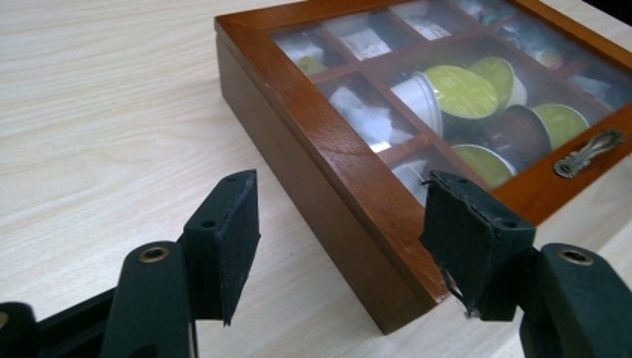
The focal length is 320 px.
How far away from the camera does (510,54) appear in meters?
0.24

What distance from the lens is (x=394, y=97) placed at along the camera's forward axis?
188mm

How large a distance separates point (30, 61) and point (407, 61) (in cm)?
26.9

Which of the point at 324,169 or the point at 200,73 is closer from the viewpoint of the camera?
the point at 324,169

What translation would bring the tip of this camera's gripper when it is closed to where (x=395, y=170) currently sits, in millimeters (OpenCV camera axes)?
(29, -12, 43)

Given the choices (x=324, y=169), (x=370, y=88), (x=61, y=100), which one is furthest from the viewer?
(x=61, y=100)

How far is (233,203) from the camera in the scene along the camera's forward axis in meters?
0.08

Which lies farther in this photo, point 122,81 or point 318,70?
point 122,81

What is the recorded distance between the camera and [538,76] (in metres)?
0.22

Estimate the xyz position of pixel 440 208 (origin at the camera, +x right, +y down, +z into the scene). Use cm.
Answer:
(3.5, 0.8, 9.2)

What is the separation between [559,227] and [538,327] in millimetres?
192

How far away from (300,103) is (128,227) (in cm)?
11.3

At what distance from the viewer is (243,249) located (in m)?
0.09

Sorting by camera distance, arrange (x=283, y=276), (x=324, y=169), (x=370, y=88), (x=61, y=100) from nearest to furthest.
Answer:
(x=324, y=169), (x=283, y=276), (x=370, y=88), (x=61, y=100)

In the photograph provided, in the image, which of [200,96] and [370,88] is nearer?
[370,88]

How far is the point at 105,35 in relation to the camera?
0.865ft

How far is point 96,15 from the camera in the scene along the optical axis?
0.28m

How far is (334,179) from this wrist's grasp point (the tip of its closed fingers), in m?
0.03

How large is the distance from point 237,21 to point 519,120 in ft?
0.59

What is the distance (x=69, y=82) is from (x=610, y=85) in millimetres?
377

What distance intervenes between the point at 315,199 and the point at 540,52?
0.21 meters

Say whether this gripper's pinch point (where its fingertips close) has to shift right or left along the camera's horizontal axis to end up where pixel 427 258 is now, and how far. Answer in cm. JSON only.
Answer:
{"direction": "right", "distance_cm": 3.3}

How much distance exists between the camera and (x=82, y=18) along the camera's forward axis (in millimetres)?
272

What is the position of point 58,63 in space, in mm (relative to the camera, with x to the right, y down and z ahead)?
(-190, -86, 237)

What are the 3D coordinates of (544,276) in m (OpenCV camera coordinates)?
(0.044, 0.019, 0.062)

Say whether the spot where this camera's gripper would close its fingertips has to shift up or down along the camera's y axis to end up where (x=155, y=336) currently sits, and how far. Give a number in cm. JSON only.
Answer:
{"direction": "down", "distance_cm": 1.6}

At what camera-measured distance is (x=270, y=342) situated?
0.15 meters
